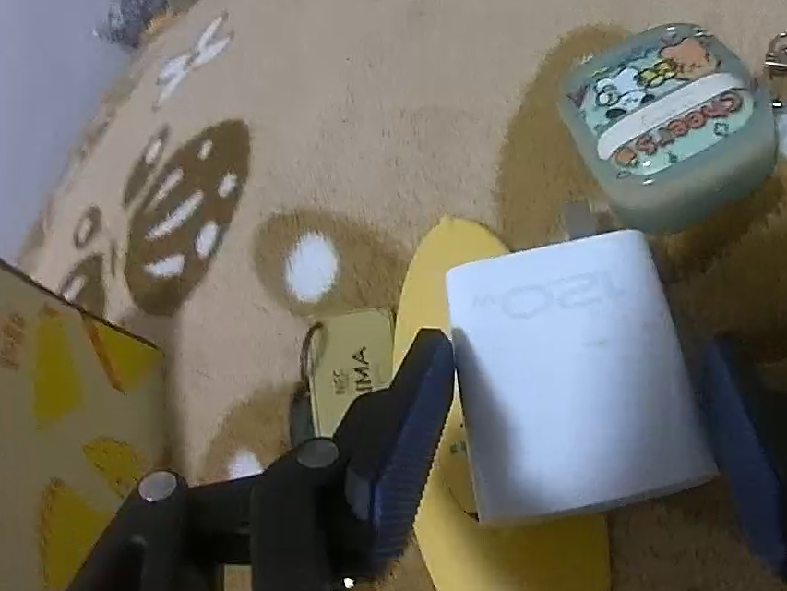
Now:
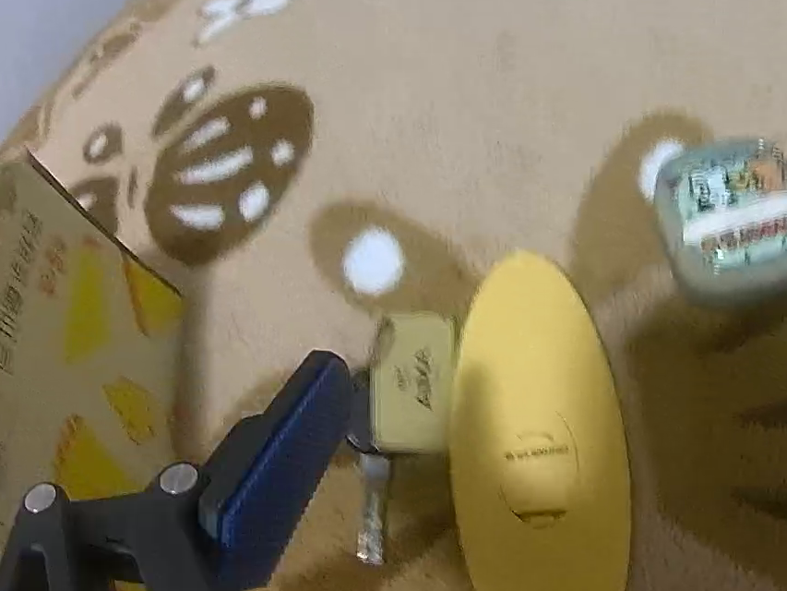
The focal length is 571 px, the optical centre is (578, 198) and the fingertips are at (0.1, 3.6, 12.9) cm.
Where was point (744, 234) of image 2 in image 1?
[664, 132]
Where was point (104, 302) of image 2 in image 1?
[71, 366]
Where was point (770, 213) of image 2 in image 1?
[696, 101]
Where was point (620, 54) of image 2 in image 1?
out of view
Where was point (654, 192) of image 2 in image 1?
[565, 114]
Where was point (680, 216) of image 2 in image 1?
[590, 131]
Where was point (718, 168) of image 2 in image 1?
[627, 67]
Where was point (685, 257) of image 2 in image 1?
[602, 176]
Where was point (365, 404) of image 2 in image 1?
[309, 416]
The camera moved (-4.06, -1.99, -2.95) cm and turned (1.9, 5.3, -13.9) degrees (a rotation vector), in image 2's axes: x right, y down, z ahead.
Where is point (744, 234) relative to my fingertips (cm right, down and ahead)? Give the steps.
Match in image 1: (664, 132)
Lens distortion: small
Corrected for the turn = (664, 132) rotated by (-1.9, -5.3, 13.9) degrees = (622, 167)
Disparity in x = 622 - 744 = -122 px
Pixels from centre = 622 - 578 = 44 px
Depth = (focal length × move right - pixels from centre × move ahead) / disparity = (571 × (-4.06) - 44 × (-2.95)) / (-122) = (-2318.26 - (-129.8)) / (-122) = -2188.46 / (-122) = 17.9 cm
Right of the camera ≈ 5.4 cm
Down from the camera ≈ 1.2 cm
Offset = (right, down, depth) - fingertips = (5.4, 1.2, 17.9) - (0.1, 3.6, 12.9) = (5.3, -2.4, 5.0) cm
If I closed now, would that point be between the fingertips? no
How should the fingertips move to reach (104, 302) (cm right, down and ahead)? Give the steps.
Match in image 1: (71, 366)
Lens distortion: too large to triangulate
Estimated depth ≈ 15.6 cm
Right of the camera ≈ -17.8 cm
Down from the camera ≈ 3.9 cm
Offset = (right, down, depth) - fingertips = (-17.8, 3.9, 15.6) - (0.1, 3.6, 12.9) = (-17.9, 0.3, 2.7) cm
If I closed now, would that point be between the fingertips? no
